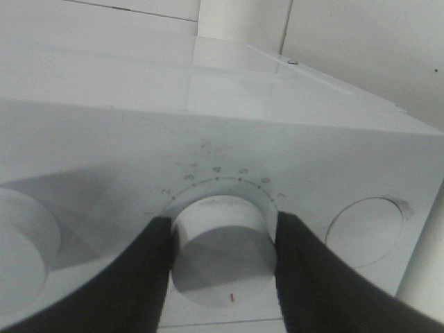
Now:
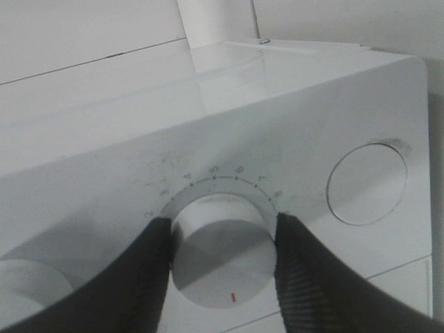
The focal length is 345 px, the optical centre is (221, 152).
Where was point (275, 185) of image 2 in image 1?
[289, 205]
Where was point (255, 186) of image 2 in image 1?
[272, 200]
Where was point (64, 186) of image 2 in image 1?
[97, 136]
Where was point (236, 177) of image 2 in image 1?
[259, 186]
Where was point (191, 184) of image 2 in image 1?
[217, 178]
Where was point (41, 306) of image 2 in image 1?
[34, 249]
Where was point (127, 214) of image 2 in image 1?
[145, 184]
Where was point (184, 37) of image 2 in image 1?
[195, 21]
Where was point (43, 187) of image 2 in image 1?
[76, 129]
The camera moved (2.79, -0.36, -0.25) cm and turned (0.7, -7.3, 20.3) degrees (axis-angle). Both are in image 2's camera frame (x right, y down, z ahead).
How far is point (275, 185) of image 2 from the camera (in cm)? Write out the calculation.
Match in image 1: (289, 205)
Lens distortion: small
Without the rotation = (289, 205) rotated by (-0.7, 7.3, -20.3) degrees = (351, 175)
Parallax in x = 351 - 275 = 76 px
Pixels from centre = 351 - 221 = 130 px
Depth = (focal length · move right - pixels from centre · move ahead) / parallax = (345 · 2.79 - 130 · (-0.25)) / 76 = (962.55 - (-32.5)) / 76 = 995.05 / 76 = 13.1 cm
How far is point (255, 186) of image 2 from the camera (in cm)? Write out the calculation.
Match in image 1: (272, 200)
Lens distortion: small
Without the rotation = (272, 200) rotated by (-0.7, 7.3, -20.3) degrees = (332, 177)
Parallax in x = 332 - 255 = 77 px
Pixels from centre = 332 - 221 = 111 px
Depth = (focal length · move right - pixels from centre · move ahead) / parallax = (345 · 2.79 - 111 · (-0.25)) / 77 = (962.55 - (-27.75)) / 77 = 990.3 / 77 = 12.9 cm
